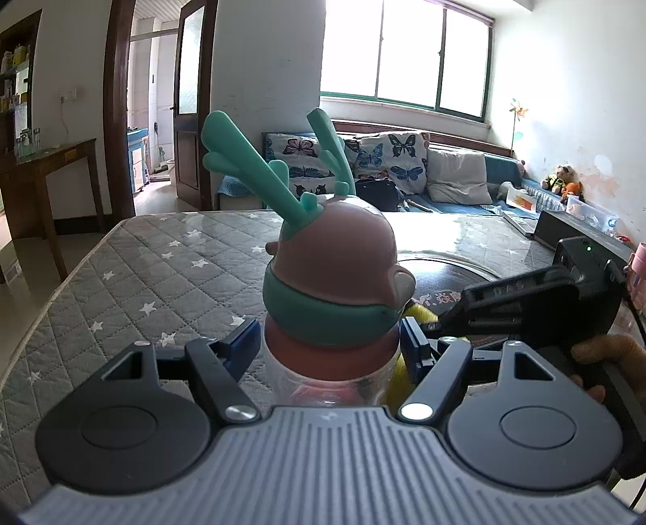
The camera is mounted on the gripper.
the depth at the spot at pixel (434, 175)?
~208.2 centimetres
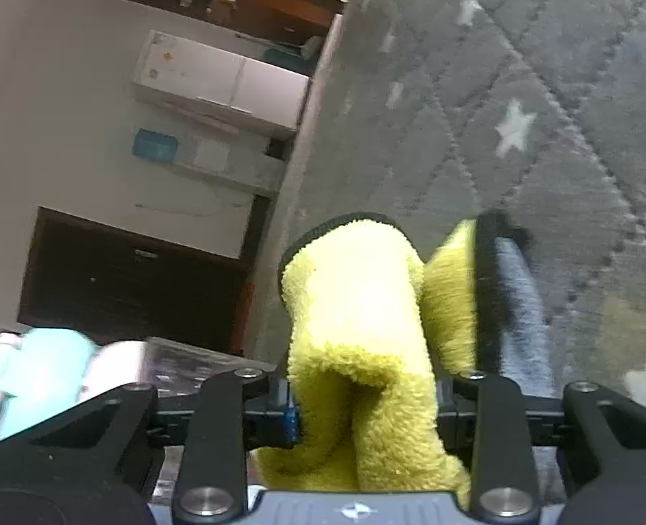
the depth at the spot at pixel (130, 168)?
~399.1 centimetres
